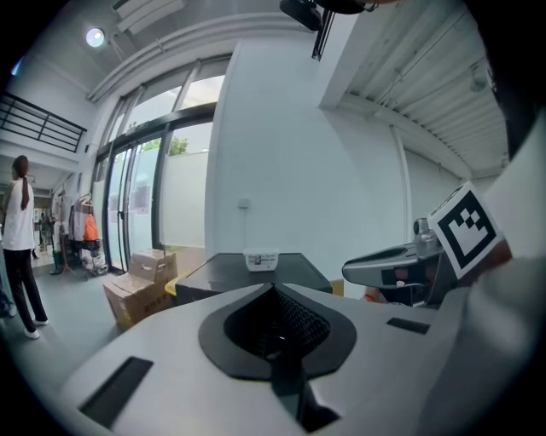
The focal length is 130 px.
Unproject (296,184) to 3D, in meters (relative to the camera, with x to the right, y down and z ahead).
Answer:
(0.225, -0.329, 1.187)

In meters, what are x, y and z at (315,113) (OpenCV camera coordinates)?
(0.485, -1.205, 1.191)

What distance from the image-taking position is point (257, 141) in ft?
3.853

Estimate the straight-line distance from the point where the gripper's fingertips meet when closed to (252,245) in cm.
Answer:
109.8

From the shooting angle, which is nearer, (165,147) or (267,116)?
(267,116)

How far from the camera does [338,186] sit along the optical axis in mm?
1197

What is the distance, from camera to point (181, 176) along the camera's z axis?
1.482 metres

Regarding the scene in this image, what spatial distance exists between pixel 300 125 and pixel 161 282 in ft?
7.184

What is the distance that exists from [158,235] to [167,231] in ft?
0.586

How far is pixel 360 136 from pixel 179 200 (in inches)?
94.49

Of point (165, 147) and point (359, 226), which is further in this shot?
point (165, 147)

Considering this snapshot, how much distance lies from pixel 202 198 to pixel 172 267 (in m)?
0.883

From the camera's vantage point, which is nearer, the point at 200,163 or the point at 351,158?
the point at 351,158

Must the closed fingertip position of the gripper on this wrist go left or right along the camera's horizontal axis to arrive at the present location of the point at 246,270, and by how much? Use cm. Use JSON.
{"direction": "left", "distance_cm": 13.7}

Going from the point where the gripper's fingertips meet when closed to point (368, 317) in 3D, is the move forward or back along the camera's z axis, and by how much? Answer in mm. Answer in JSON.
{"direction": "back", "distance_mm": 60}

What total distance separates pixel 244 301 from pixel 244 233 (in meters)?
1.125

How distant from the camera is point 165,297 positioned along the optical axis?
1010mm

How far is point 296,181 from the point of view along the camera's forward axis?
118.7 centimetres

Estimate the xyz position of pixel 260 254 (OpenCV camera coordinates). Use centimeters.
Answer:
(-5.4, 15.9, 56.8)

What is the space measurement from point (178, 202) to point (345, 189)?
1999 mm

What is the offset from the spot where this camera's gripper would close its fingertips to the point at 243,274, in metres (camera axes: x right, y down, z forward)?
(-0.138, 0.198, 0.437)

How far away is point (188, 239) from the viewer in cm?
146.4

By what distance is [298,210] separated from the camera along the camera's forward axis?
1.187 meters

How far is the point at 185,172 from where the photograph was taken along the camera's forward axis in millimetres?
1484

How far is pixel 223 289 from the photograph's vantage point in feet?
1.339
